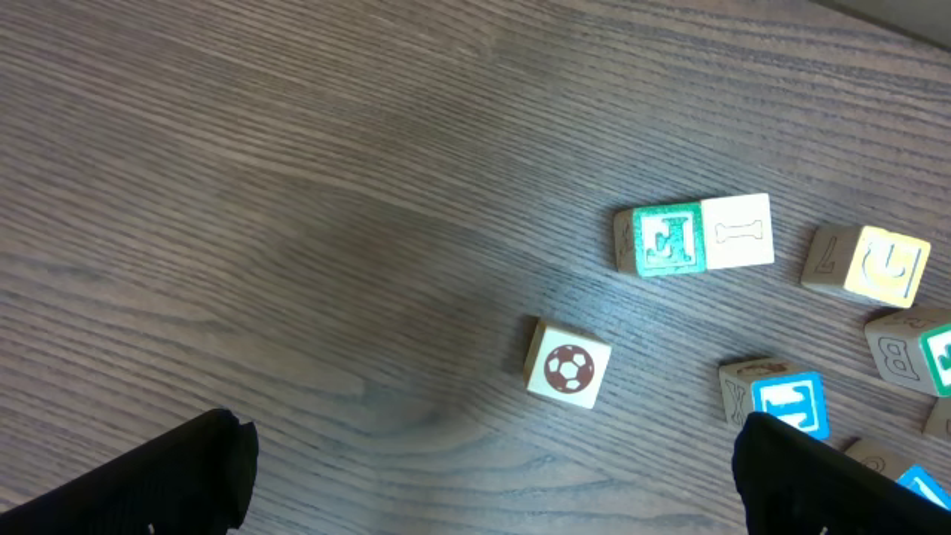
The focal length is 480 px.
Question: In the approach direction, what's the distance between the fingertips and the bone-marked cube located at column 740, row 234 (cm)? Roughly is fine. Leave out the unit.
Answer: 12

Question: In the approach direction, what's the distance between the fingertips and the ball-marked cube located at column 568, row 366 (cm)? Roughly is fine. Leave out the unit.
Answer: 10

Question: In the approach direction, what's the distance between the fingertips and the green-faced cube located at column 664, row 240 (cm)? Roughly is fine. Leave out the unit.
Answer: 12

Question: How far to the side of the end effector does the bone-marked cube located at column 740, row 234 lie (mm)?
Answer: right 115

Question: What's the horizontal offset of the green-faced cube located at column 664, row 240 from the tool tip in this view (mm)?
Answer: right 82

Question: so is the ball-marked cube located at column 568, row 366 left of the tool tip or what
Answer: no

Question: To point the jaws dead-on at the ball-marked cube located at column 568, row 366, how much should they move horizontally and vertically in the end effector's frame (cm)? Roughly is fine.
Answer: right 4, down 6

